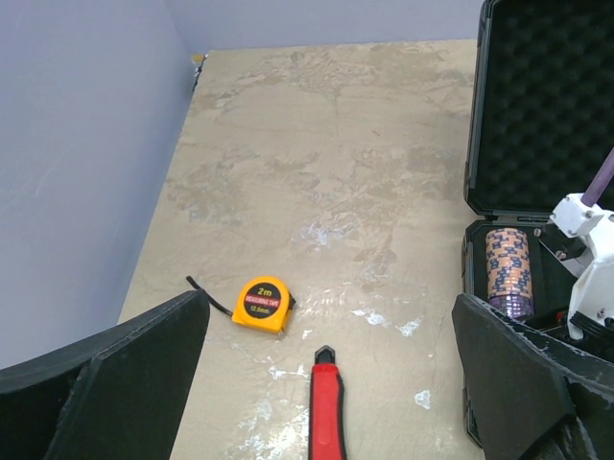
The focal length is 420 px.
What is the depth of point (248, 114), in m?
0.601
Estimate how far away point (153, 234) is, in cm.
51.5
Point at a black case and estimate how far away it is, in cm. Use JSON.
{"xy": [578, 57], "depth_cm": 38.3}
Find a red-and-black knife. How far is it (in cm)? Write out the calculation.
Position in the image: (323, 379)
Edge pixels: (310, 402), (342, 402)
Size in pixels = 342 − 310 = 32 px
Physical size ≈ 3.0 cm
Distance from the camera = focal length × physical size ÷ size in pixels = 420 × 3.0 ÷ 32 = 39.4 cm
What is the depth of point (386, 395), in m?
0.400
